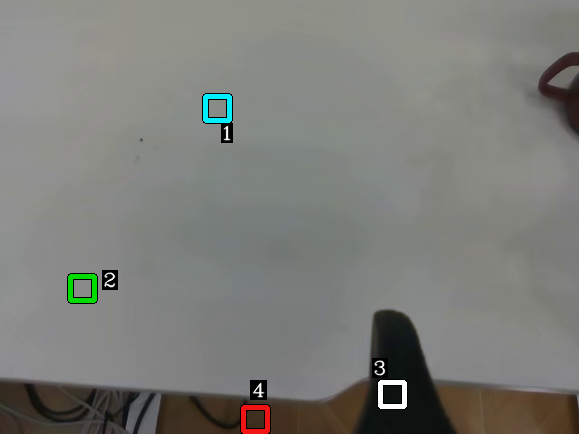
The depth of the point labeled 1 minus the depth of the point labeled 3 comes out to 44.5 centimetres.
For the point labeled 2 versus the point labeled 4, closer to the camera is the point labeled 2.
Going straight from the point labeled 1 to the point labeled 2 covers 21.0 centimetres.
